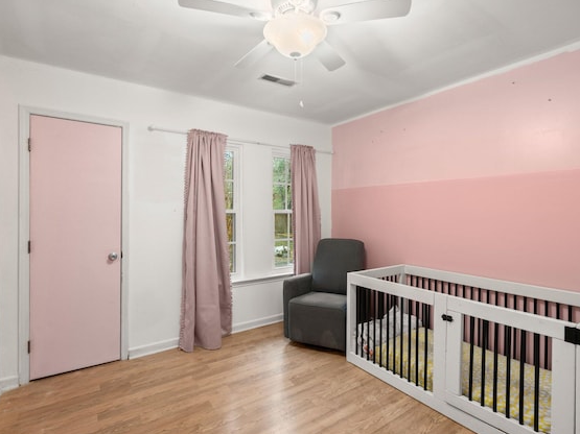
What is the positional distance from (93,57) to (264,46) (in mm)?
1520

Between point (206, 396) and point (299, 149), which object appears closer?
point (206, 396)

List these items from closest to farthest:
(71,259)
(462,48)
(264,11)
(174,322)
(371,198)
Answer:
(264,11) < (462,48) < (71,259) < (174,322) < (371,198)

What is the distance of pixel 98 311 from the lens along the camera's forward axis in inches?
106

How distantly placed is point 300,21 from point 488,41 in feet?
4.96

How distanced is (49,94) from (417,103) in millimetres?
3271

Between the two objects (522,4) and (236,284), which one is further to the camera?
(236,284)

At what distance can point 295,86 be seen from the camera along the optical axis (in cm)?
288

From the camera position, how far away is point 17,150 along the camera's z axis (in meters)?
2.40

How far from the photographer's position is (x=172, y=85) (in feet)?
9.48

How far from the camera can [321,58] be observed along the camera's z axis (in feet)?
6.23

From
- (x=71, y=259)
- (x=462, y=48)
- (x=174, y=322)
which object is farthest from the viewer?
(x=174, y=322)

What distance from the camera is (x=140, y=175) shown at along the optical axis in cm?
290

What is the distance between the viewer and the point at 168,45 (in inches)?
86.6

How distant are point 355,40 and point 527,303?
2.32 metres

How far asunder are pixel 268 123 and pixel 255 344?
244cm

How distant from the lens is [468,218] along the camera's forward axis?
2699mm

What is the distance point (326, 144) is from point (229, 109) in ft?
4.60

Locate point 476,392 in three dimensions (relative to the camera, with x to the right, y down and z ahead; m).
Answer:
(1.20, 1.13, 1.97)

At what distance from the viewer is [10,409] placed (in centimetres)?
211

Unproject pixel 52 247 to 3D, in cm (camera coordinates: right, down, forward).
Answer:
(-190, 25, 253)

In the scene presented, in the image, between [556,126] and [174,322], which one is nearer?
[556,126]

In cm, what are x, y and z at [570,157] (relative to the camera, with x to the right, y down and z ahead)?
(197, -42, 214)
